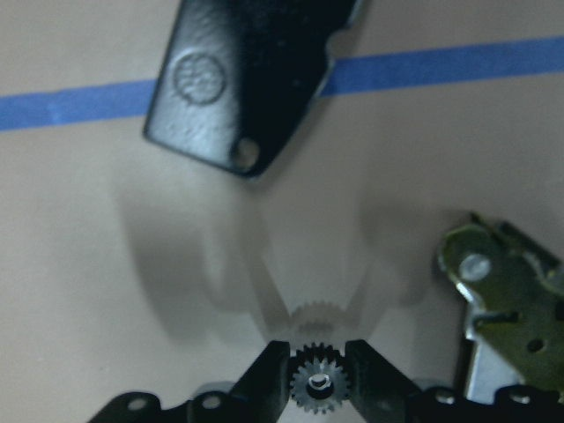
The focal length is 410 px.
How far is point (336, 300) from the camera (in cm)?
14.9
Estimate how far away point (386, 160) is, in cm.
12.9
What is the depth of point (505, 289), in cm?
12.6
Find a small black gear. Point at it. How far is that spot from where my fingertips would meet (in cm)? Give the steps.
Where the fingertips would meet: pixel (316, 359), depth ≈ 16.0 cm
Small black gear: pixel (314, 382), depth ≈ 12.2 cm
Forward = object depth - fingertip depth = 12.2 - 16.0 = -3.8 cm
Right of the fingertips ≈ -0.4 cm
Down from the fingertips ≈ -0.7 cm
Distance = sqrt(forward^2 + right^2 + down^2) = sqrt((-3.8)^2 + (-0.4)^2 + (-0.7)^2) = 3.9 cm
